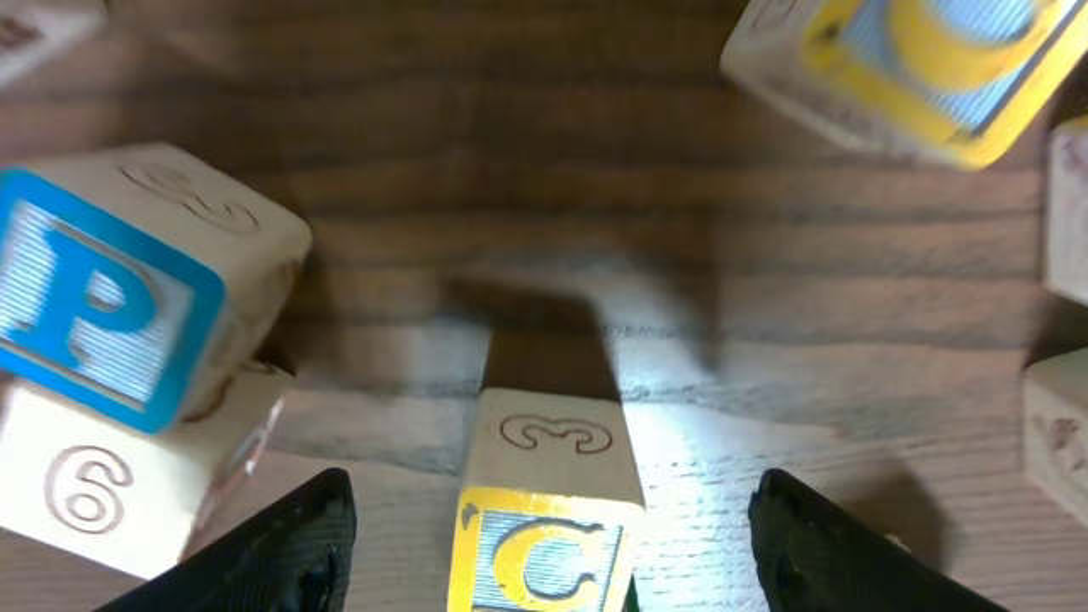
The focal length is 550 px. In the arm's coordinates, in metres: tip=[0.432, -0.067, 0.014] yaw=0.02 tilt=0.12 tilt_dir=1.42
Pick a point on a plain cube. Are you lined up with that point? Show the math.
Plain cube: pixel (114, 492)
Spot straight below the gripper: (542, 502)
Gap right in the picture ≈ -0.066 m
Gap up in the picture ≈ 0.007 m
Picture right, in the arm's axes = (cos(yaw), sin(yaw)) = (cos(0.02), sin(0.02)) = (1.000, 0.020)
Picture up, in the arm's axes = (-sin(yaw), cos(yaw)) = (-0.020, 1.000)
Move = gap right × picture right + gap up × picture up = -0.066 × (1.000, 0.020) + 0.007 × (-0.020, 1.000) = (-0.066, 0.006) m
Goal = tip + move = (0.432, -0.067) + (-0.066, 0.006) = (0.366, -0.061) m
Length of the move = √((-0.066)² + 0.006²) = 0.066 m
Lined up (within 0.02 m)? 0.066 ≥ 0.02, so no
